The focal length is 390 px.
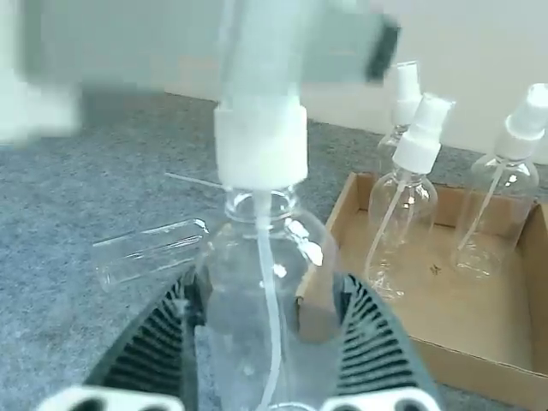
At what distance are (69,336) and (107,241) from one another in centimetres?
9.6

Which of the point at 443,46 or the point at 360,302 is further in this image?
the point at 443,46

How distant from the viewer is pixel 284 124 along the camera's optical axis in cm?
8.7

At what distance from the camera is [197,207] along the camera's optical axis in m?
0.380

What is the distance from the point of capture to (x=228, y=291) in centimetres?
10.5

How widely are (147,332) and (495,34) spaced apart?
414 millimetres

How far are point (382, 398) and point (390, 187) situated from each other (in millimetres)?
178

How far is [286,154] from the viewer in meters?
0.090

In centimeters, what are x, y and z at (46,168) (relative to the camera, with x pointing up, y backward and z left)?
(4.4, -45.5, 27.8)

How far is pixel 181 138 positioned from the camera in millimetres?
494

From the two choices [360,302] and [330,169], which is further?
[330,169]

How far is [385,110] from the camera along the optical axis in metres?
0.466

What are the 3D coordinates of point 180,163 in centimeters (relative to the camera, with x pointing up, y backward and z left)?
(5.0, -44.8, 12.0)

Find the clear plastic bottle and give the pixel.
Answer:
(248, 249)

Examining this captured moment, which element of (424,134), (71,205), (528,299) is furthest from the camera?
(71,205)

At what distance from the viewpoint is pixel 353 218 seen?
1.150 feet

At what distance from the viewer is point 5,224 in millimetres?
374

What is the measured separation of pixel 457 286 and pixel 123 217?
0.983 feet
